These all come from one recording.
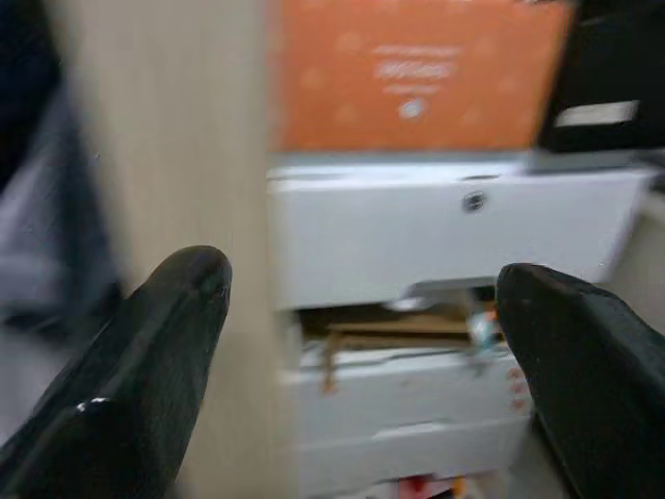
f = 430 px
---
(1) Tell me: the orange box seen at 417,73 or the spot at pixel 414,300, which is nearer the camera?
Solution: The orange box seen at 417,73.
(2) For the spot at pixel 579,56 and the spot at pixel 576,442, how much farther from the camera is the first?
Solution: About 34.3 cm.
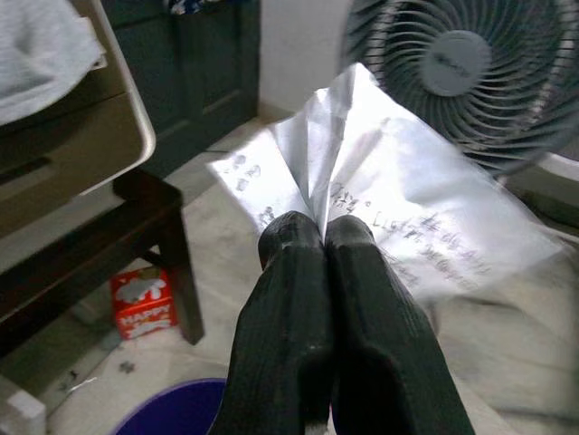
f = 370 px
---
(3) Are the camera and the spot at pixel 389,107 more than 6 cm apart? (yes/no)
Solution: Yes.
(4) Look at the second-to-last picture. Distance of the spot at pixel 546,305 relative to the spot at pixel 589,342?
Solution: About 1.5 cm.
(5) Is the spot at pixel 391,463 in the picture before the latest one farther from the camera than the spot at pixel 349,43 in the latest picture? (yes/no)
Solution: Yes.
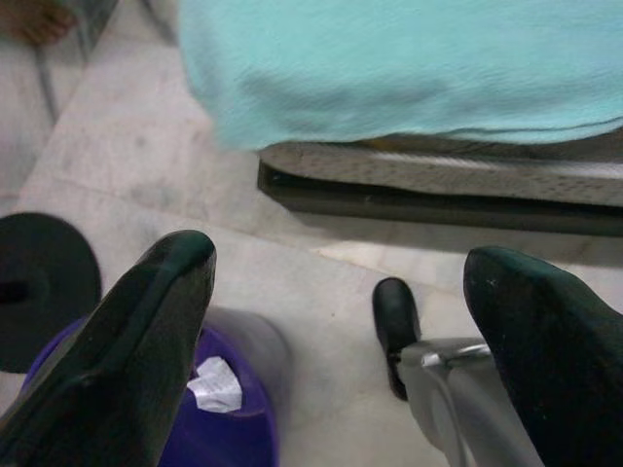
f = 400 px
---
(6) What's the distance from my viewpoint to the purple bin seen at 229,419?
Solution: About 62.7 cm.
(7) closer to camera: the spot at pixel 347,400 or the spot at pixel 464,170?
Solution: The spot at pixel 464,170.
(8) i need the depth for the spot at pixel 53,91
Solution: About 78.7 cm.
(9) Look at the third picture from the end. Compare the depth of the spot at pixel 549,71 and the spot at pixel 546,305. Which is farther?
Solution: The spot at pixel 549,71.
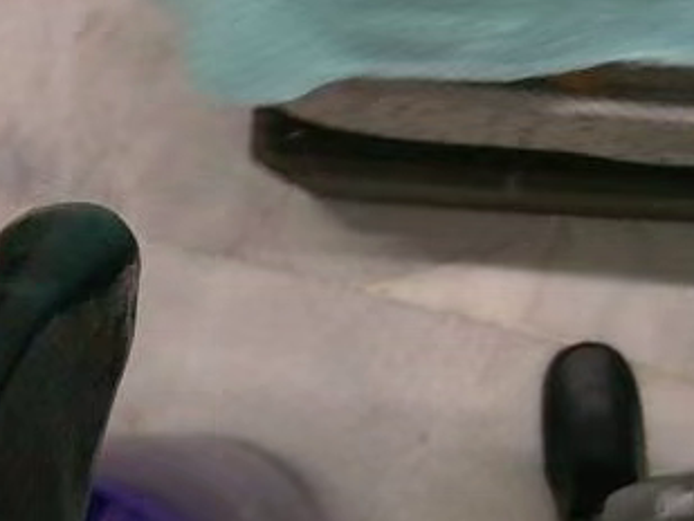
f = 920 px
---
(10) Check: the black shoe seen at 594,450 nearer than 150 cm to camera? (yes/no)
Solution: Yes.
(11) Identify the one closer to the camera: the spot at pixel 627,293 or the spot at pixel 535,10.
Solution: The spot at pixel 535,10.
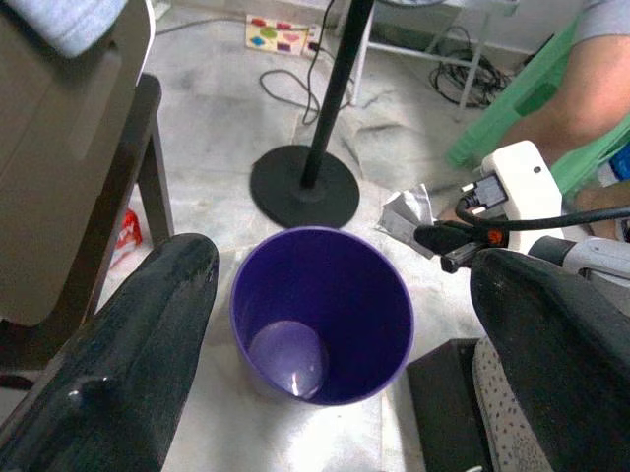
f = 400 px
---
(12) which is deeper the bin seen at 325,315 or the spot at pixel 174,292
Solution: The bin seen at 325,315.
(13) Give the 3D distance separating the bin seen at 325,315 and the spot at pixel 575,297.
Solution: About 76.6 cm.
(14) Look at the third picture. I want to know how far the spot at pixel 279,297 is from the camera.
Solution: About 67.4 cm.
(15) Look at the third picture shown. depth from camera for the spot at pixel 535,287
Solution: About 7.5 cm.
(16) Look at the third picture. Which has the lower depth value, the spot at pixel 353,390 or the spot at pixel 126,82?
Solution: The spot at pixel 353,390.
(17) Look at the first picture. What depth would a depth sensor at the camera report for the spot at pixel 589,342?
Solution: About 6.8 cm.
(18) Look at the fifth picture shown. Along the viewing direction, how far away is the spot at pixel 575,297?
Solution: About 7.1 cm.
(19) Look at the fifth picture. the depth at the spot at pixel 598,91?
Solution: About 75.3 cm.
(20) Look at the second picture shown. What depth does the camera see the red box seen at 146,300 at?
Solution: About 80.4 cm.
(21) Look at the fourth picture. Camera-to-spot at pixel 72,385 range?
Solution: About 8.2 cm.
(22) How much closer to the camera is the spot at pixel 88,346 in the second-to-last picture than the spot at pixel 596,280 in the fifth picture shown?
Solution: 16.8 cm.
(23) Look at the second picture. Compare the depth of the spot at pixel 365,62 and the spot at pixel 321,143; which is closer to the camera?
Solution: The spot at pixel 321,143.
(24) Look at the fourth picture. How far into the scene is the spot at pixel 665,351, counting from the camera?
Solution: About 63.3 cm.
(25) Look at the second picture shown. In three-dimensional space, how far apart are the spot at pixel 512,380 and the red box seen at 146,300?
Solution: About 86.2 cm.
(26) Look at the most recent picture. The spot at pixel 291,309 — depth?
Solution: About 82.5 cm.
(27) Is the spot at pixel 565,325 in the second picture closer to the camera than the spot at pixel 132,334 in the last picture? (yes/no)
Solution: No.
